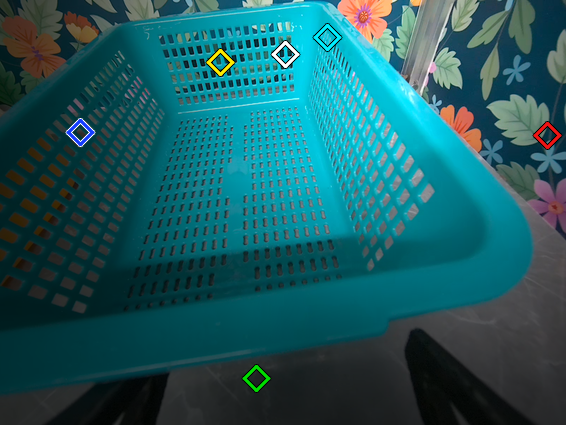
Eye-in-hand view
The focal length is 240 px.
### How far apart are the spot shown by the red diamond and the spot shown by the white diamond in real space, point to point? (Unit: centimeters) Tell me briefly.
About 30.0 cm, straight-line.

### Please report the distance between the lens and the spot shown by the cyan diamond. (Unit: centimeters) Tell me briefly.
About 24.4 cm from the camera.

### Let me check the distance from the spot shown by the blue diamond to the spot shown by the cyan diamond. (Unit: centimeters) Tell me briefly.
Around 24.5 cm, point to point.

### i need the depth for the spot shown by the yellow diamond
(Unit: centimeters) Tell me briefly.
That's 30.8 cm.

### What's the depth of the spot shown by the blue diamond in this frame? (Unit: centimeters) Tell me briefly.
Approximately 19.3 cm.

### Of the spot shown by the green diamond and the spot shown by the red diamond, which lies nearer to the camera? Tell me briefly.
The spot shown by the green diamond, it seems.

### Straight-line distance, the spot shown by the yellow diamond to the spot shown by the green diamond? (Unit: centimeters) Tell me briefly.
I'd say 32.9 cm.

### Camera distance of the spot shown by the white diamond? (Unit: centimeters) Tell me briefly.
About 30.5 cm.

